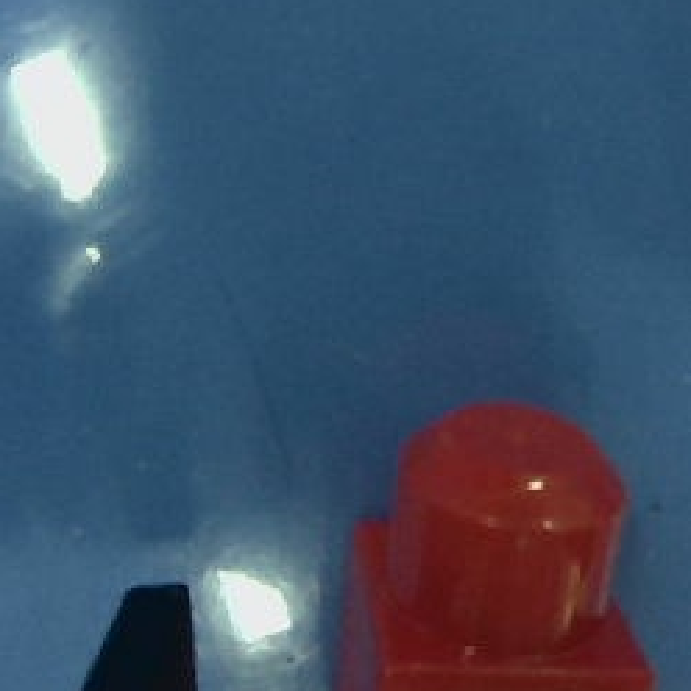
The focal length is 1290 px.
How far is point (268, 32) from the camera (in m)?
0.152
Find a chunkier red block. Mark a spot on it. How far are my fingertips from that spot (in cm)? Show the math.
Where the fingertips would meet: pixel (506, 633), depth ~ 16.0 cm
Chunkier red block: pixel (494, 678), depth ~ 14.5 cm
Ahead = object depth - fingertip depth = 14.5 - 16.0 = -1.5 cm
Right of the fingertips ~ -0.3 cm
Down from the fingertips ~ -0.1 cm
Total distance = sqrt(ahead**2 + right**2 + down**2) = sqrt((-1.5)**2 + (-0.3)**2 + (-0.1)**2) = 1.5 cm
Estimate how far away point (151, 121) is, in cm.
15.2
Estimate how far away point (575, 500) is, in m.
0.149
